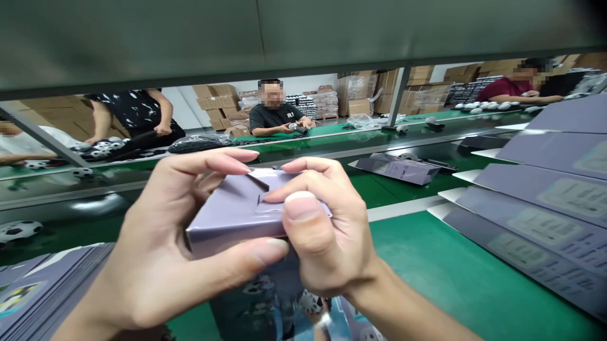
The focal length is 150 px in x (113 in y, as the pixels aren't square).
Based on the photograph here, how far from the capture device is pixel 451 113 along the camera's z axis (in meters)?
1.603

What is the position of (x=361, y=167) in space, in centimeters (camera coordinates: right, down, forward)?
(20.4, -0.4, 56.2)

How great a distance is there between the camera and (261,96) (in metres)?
1.092

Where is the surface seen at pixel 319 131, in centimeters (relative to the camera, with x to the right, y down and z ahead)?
(9.2, -39.7, 122.7)

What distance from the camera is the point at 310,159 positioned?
12.5 centimetres

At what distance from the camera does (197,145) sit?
0.982 metres

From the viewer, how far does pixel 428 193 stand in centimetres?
42.5

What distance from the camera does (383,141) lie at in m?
1.220

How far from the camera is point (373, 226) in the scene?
1.051 ft

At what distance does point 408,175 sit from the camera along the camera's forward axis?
1.444ft

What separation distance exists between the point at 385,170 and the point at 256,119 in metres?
1.109

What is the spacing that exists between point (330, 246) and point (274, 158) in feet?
5.017

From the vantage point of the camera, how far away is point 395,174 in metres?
0.467

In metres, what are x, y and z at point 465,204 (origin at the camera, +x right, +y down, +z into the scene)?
(0.312, 0.096, 0.293)
